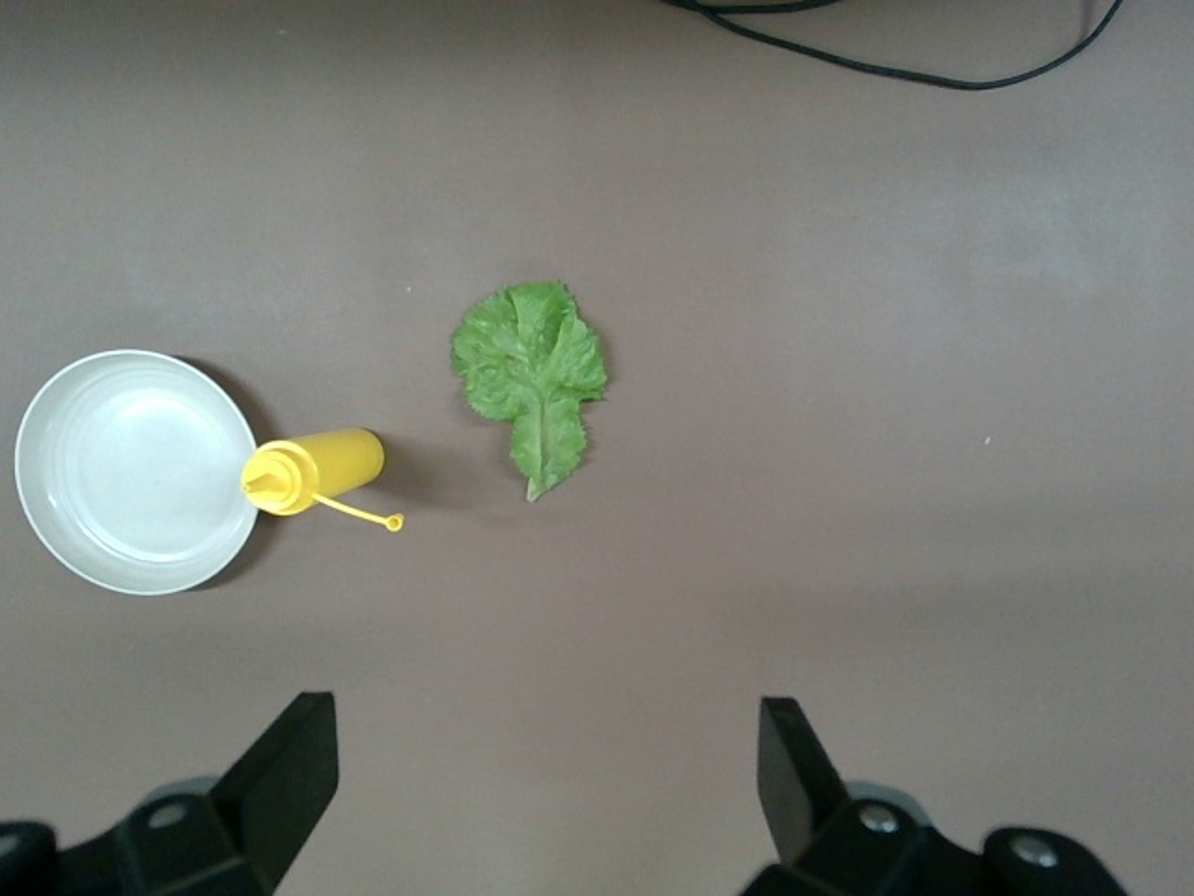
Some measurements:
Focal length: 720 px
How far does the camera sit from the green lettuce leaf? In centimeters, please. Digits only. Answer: 56.9
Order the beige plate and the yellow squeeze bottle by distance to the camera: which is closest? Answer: yellow squeeze bottle
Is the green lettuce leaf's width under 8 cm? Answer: No
